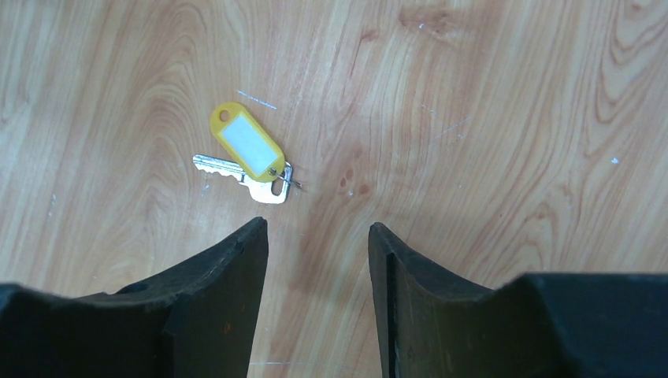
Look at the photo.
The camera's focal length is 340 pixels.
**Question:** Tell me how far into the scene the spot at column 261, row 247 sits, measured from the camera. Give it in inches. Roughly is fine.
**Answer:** ~5 inches.

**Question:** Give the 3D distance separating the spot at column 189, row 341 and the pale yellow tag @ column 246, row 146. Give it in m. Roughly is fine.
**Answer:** ~0.12 metres.

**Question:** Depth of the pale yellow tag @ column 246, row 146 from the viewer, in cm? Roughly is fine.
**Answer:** ~18 centimetres.

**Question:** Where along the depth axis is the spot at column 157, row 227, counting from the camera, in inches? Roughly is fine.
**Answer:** ~7 inches.

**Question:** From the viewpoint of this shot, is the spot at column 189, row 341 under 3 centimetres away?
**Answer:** Nope.

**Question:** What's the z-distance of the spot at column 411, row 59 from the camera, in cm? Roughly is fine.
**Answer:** ~17 centimetres.

